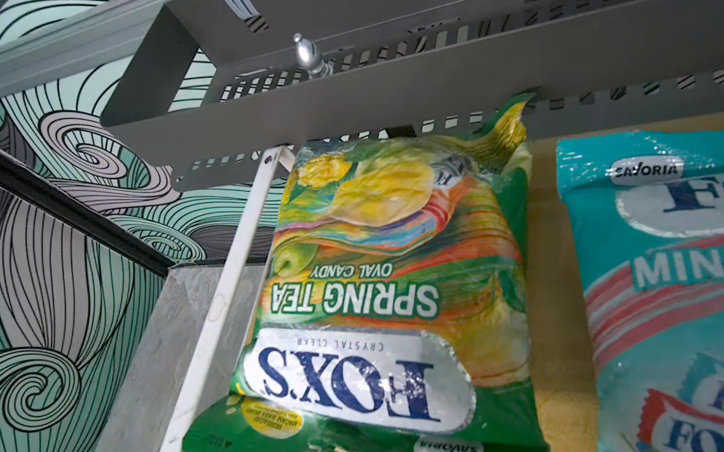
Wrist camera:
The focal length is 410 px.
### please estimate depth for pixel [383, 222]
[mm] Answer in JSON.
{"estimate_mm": 162}

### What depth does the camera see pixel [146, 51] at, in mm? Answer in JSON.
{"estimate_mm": 328}

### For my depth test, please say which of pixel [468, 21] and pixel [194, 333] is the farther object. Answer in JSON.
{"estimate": "pixel [194, 333]"}

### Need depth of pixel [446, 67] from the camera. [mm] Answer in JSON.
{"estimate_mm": 186}

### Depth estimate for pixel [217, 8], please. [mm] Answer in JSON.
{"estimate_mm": 338}

